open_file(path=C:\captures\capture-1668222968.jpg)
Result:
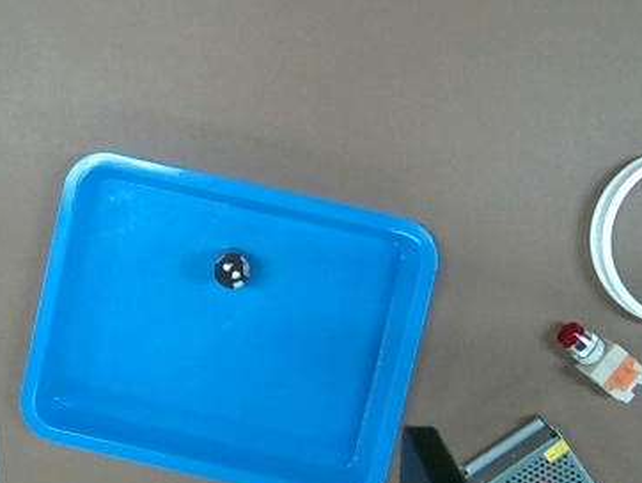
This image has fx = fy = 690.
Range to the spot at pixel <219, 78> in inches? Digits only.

24.0

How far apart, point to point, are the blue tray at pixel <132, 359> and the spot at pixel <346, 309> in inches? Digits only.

8.0

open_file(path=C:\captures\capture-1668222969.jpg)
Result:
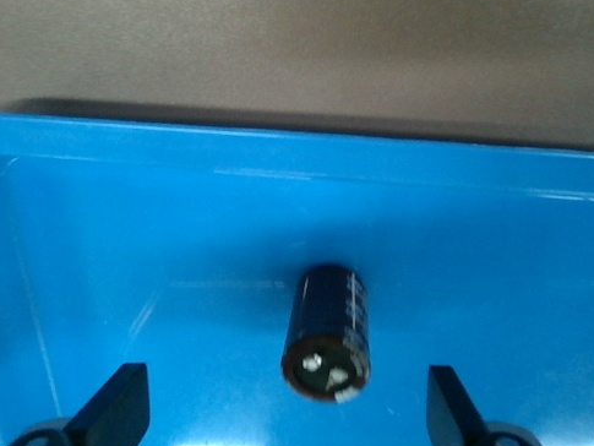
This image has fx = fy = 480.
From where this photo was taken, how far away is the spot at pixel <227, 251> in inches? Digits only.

7.8

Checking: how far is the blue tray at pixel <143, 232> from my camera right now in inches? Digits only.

7.8

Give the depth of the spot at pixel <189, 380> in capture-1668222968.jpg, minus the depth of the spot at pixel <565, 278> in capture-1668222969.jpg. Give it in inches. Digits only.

17.6

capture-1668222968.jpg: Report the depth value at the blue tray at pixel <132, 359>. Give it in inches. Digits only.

24.6

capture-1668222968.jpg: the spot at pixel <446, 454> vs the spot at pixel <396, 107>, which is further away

spot at pixel <396, 107>

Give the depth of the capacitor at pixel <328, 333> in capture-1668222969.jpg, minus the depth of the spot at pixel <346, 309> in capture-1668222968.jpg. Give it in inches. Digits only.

-19.1

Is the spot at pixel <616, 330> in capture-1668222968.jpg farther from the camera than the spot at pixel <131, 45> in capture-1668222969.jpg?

Yes.

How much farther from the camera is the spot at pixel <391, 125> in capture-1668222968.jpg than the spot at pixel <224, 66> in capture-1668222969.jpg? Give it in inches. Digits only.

18.3

